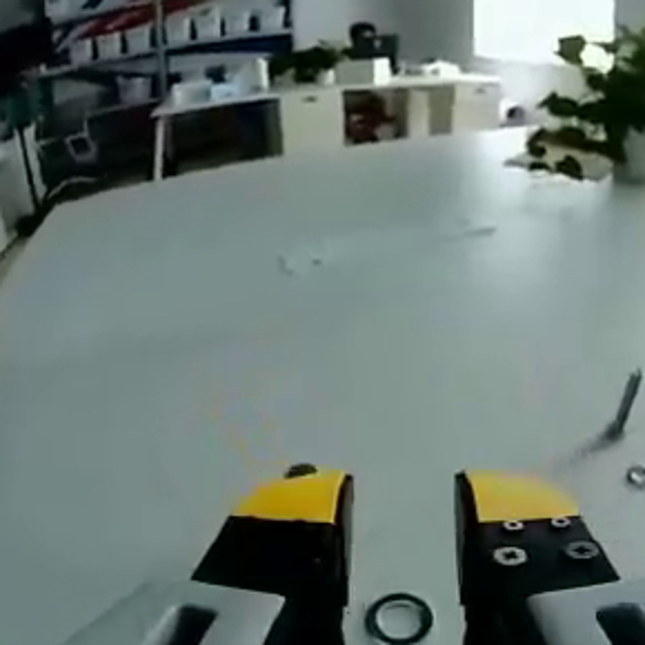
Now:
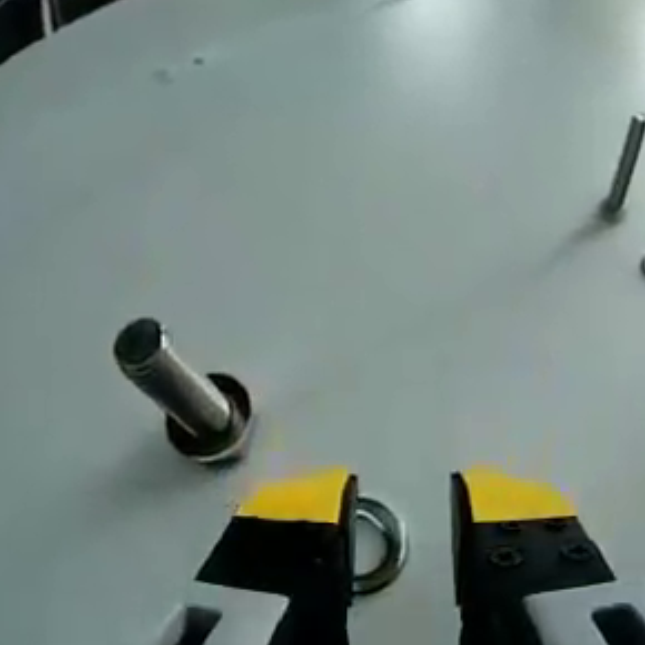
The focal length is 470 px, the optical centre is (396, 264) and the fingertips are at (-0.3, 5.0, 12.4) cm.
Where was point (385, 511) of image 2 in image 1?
[421, 603]
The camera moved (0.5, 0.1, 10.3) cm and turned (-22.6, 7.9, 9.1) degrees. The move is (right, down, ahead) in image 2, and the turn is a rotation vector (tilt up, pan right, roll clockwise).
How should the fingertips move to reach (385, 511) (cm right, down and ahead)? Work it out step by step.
Match in image 1: (421, 603)
Lens distortion: too large to triangulate
Depth ≈ 14.4 cm
Right of the camera ≈ -0.3 cm
Down from the camera ≈ 8.4 cm
From the fingertips = (right, down, depth) - fingertips = (-0.3, 8.4, 14.4) - (-0.3, 5.0, 12.4) = (0.0, 3.4, 2.0) cm
Is that point where the fingertips would close? no
